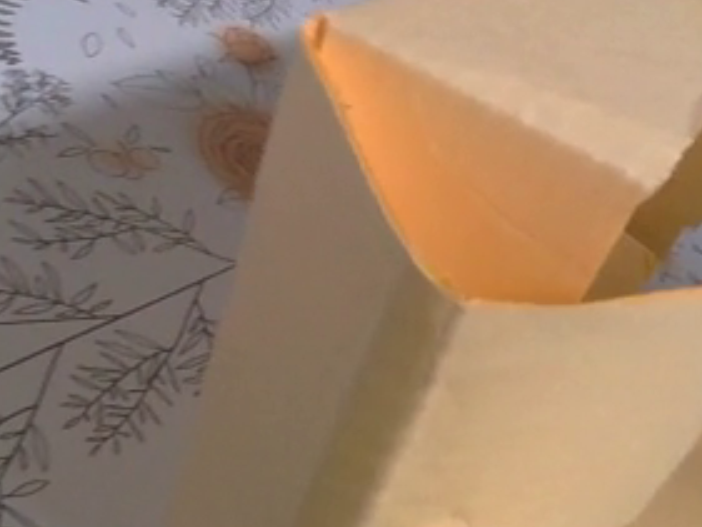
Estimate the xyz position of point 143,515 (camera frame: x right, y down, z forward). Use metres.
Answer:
(-0.036, 0.044, 0.166)

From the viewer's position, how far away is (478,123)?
92mm

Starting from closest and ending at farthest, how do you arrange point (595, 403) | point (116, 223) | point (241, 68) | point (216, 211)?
point (595, 403)
point (116, 223)
point (216, 211)
point (241, 68)

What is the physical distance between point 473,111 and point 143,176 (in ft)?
0.502

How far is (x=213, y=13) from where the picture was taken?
30.7 centimetres

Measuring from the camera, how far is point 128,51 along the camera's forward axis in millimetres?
268

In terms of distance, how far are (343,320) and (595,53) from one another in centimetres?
5.3

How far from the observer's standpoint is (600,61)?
0.111m

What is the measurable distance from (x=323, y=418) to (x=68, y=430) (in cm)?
10.4

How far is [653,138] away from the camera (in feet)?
0.314

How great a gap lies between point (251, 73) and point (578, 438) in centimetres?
21.8

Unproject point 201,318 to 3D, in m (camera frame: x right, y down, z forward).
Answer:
(-0.032, 0.012, 0.208)

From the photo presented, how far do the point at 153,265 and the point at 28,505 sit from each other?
0.068m

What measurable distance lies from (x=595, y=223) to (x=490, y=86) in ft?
0.054

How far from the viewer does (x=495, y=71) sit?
97 mm

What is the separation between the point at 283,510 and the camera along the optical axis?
0.086 m

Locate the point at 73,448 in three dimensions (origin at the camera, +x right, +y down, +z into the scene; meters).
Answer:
(-0.049, 0.033, 0.169)

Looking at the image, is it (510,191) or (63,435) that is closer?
(510,191)

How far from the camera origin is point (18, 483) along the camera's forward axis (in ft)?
0.521

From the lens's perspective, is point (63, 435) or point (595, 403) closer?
point (595, 403)

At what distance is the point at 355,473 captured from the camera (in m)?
0.077

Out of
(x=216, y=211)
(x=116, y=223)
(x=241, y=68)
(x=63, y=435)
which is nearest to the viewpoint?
(x=63, y=435)

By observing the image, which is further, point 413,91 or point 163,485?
point 163,485
